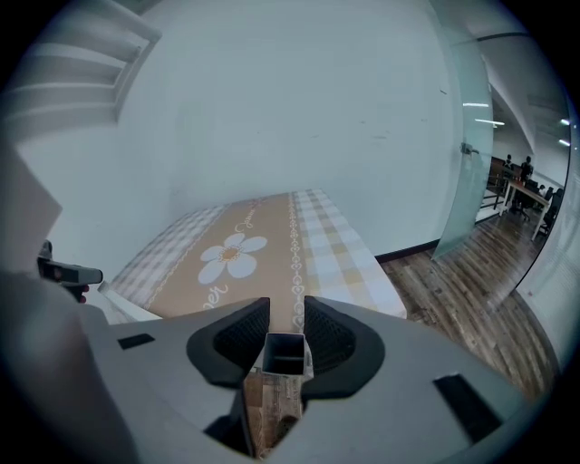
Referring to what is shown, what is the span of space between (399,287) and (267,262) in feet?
3.649

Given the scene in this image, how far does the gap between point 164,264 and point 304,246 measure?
1.302ft

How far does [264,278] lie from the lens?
0.766 feet

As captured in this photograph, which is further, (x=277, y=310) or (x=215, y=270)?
(x=215, y=270)

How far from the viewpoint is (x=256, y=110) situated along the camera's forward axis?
1.725 feet

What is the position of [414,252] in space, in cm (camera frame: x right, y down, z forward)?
(119.9, 20.4, 102.7)

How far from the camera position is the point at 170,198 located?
2.386ft

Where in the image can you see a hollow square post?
[285, 353]

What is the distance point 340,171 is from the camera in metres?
0.685

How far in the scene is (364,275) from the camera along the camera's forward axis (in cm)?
20.2

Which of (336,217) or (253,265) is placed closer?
(253,265)

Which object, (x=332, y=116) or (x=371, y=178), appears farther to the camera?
(x=371, y=178)

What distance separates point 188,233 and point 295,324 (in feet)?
1.667

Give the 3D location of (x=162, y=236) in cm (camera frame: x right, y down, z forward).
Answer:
(-56.8, 2.3, 48.6)

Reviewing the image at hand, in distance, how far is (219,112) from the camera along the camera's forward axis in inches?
20.33

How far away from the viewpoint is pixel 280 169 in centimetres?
67.6

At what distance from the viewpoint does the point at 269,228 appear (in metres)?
0.380

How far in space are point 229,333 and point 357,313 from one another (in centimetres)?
7.6
